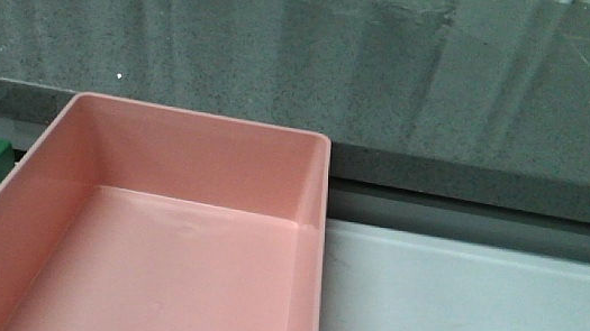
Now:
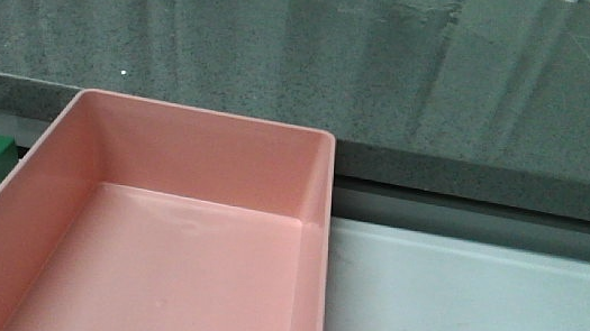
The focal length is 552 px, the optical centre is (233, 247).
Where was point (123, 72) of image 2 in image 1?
[118, 75]
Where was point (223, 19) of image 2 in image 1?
[218, 22]
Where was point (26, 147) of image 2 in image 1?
[23, 150]
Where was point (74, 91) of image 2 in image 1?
[70, 95]
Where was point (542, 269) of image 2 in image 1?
[537, 270]
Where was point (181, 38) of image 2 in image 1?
[177, 41]
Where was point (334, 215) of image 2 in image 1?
[329, 217]
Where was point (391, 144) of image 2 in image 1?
[386, 146]
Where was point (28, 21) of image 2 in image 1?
[24, 25]
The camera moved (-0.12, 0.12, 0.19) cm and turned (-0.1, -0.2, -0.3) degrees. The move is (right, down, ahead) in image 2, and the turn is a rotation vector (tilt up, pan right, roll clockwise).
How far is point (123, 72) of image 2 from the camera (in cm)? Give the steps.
In image 1: (118, 75)
Lens distortion: small
Without the rotation = (118, 75) rotated by (0.1, 0.2, 0.3) degrees = (121, 73)
Parallax in x = 121 - 123 = -2 px, too small to triangulate
Depth: about 56.5 cm
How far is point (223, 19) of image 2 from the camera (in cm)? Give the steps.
In image 1: (218, 22)
Lens distortion: small
Without the rotation = (218, 22) rotated by (0.1, 0.2, 0.3) degrees = (221, 21)
Parallax in x = 221 - 223 = -2 px, too small to triangulate
Depth: about 70.8 cm
